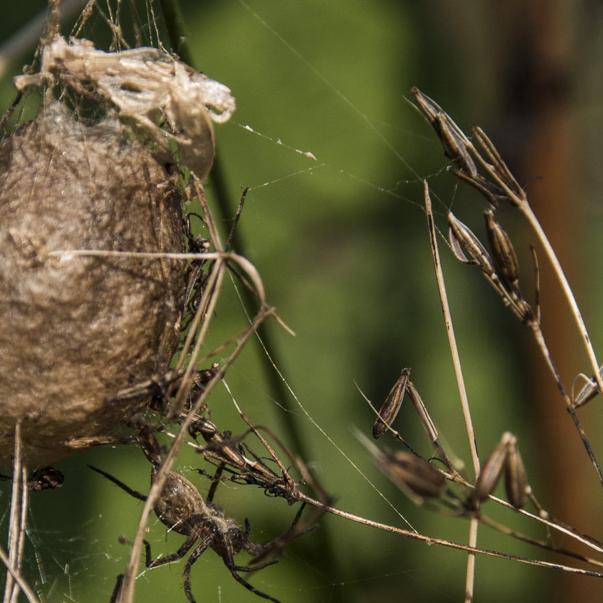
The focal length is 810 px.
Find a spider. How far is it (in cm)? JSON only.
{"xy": [206, 532], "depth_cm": 5.7}
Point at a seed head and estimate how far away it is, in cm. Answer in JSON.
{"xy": [502, 249], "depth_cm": 4.8}
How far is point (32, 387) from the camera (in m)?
0.048
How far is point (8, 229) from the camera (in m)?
0.048
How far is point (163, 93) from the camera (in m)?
0.049
